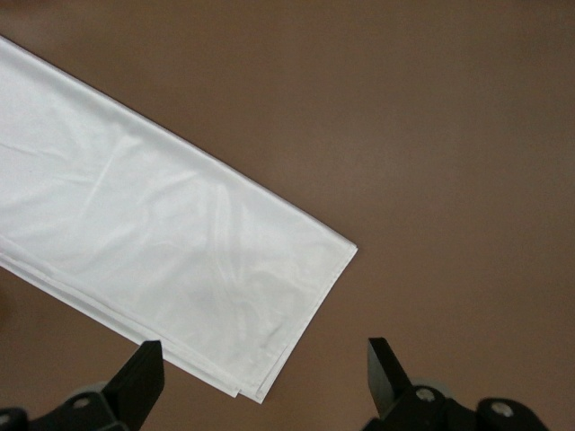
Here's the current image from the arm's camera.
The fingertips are 44 cm off the work surface.
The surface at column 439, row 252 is 0 cm above the work surface.
